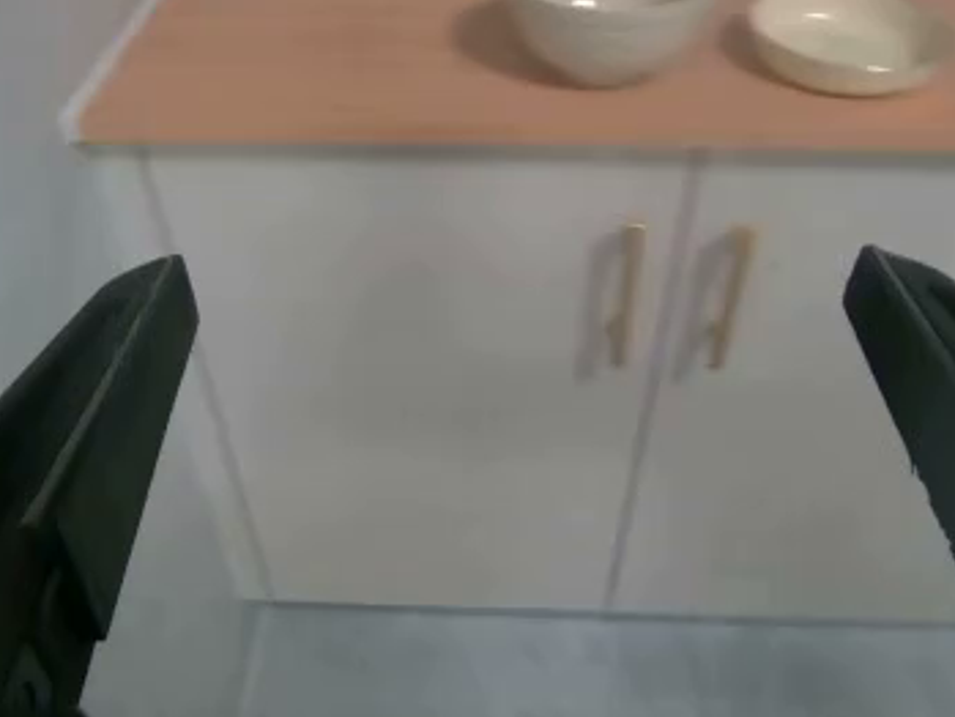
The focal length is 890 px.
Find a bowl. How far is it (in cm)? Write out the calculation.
Pixel: (606, 25)
Endpoints: (513, 8), (710, 8)
Size in the image = 710 - 513 = 197 px
Real size ~ 12.4 cm
Distance = focal length * real size / size in the image = 890 * 12.4 / 197 = 56.0 cm
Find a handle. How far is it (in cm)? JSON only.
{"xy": [721, 327], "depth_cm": 70.1}
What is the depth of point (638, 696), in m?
1.059
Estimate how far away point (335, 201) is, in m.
0.628
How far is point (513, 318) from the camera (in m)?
0.713
